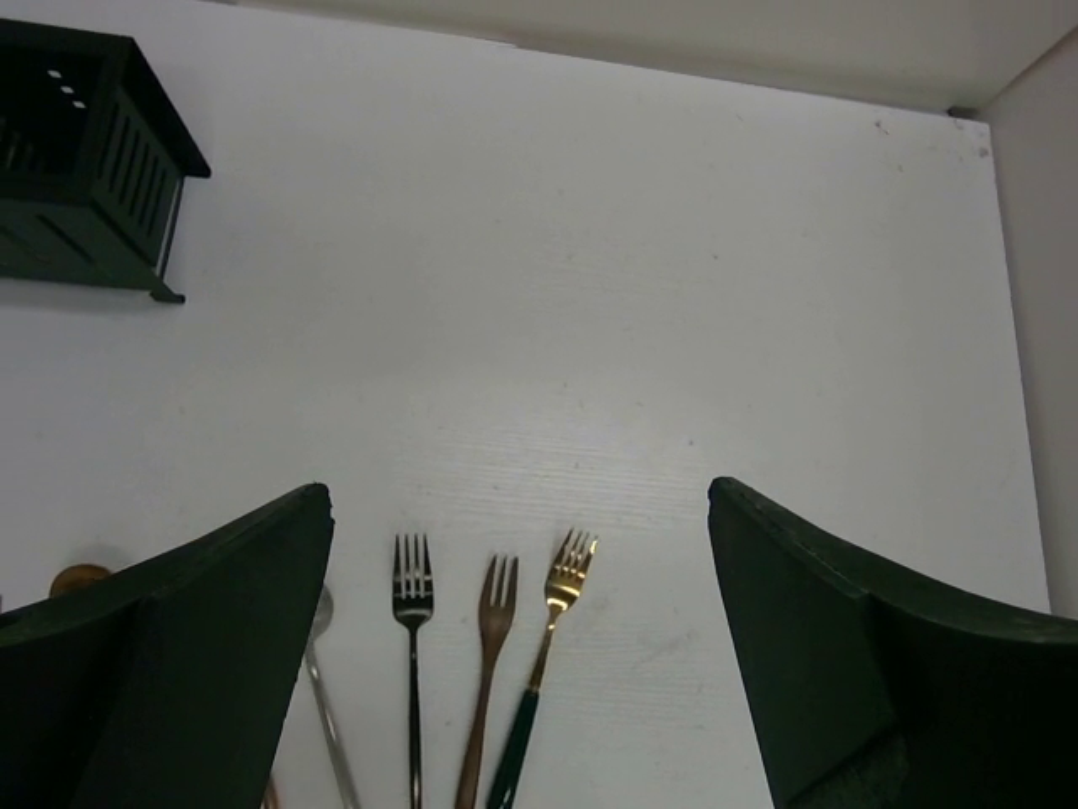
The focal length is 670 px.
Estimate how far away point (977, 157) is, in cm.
59.2
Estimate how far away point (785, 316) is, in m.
0.525
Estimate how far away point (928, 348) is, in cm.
53.7
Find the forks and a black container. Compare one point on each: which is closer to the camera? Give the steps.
Forks: pixel (494, 616), depth ≈ 43.8 cm
Black container: pixel (85, 160), depth ≈ 34.1 cm
Depths: 34.1 < 43.8
Closer to the camera: black container
